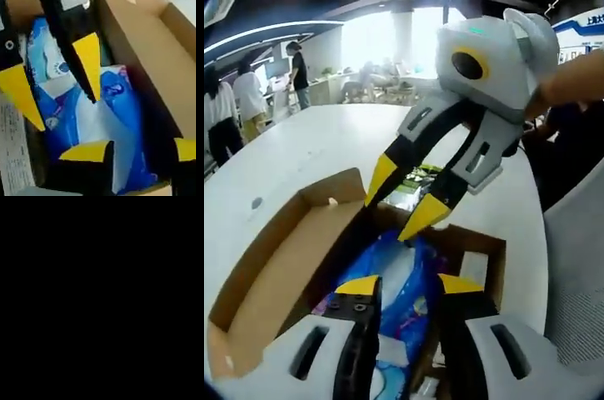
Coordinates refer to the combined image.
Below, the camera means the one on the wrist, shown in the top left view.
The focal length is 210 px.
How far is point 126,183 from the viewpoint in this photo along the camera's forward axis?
0.151 metres

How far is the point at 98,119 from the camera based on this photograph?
6.85 inches

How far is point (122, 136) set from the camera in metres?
0.164

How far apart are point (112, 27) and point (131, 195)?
0.655ft

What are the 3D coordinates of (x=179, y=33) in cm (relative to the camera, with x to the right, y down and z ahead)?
(14.2, -11.0, 32.2)

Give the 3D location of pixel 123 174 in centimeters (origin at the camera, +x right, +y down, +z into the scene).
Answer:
(1.7, 6.2, 15.3)

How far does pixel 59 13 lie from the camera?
0.411 feet

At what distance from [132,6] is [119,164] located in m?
0.267

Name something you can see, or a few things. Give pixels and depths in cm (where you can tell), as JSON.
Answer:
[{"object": "pack", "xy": [100, 122], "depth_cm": 17.2}, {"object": "white tube", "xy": [10, 132], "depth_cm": 16.6}, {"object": "open lid", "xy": [177, 64]}]

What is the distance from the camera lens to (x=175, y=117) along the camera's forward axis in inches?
6.23

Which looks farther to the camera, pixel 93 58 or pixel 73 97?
pixel 73 97

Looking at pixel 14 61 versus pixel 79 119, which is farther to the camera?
pixel 79 119

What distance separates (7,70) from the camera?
116 millimetres

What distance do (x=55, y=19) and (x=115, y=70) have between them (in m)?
0.091

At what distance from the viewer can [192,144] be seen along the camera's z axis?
3.78 inches

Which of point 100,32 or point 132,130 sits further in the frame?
point 100,32

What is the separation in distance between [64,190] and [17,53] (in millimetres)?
82

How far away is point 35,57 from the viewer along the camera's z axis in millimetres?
275
